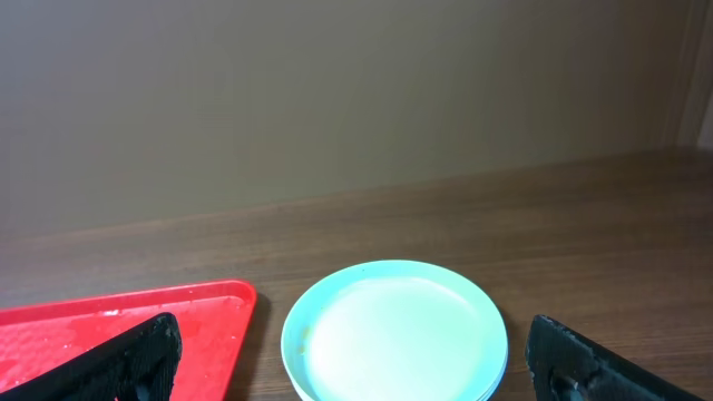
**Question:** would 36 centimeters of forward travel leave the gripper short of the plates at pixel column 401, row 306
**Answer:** no

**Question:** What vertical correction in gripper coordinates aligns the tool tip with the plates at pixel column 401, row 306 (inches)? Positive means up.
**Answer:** -6.6

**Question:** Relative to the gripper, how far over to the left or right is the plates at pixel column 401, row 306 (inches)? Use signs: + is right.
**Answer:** +1.8

